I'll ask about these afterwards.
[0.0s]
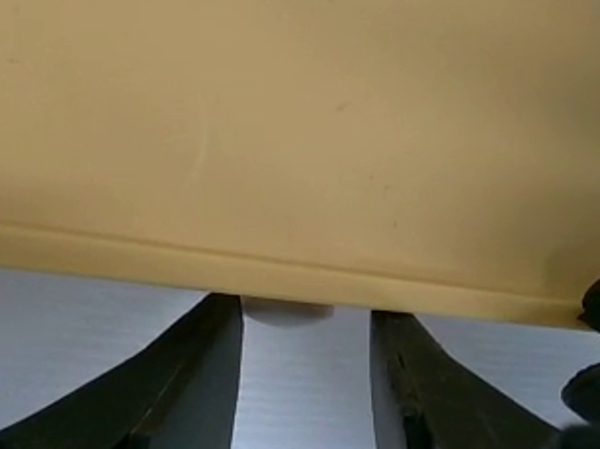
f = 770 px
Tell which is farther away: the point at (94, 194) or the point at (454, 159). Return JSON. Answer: {"estimate": "point at (454, 159)"}
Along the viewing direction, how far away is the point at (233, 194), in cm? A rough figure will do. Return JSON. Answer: {"estimate_cm": 12}
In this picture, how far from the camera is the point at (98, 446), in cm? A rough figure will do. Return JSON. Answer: {"estimate_cm": 8}
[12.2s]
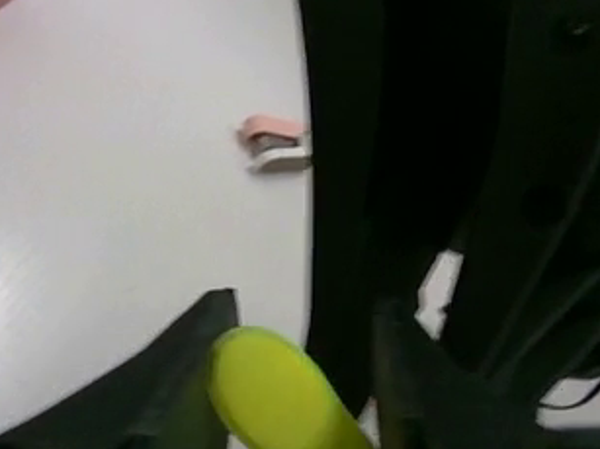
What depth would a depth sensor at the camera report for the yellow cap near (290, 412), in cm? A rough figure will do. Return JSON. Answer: {"estimate_cm": 12}
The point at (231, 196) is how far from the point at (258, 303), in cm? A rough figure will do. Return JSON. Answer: {"estimate_cm": 9}
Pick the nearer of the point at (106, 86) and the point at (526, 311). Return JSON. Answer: {"estimate": "point at (526, 311)"}
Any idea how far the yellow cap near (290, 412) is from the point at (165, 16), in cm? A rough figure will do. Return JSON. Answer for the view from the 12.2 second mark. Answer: {"estimate_cm": 55}
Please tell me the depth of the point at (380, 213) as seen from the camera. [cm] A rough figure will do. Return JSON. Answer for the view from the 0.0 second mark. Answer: {"estimate_cm": 13}
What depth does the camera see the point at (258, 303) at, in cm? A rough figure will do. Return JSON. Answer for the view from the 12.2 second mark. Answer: {"estimate_cm": 54}
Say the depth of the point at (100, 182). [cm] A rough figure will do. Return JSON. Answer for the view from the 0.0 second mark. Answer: {"estimate_cm": 11}
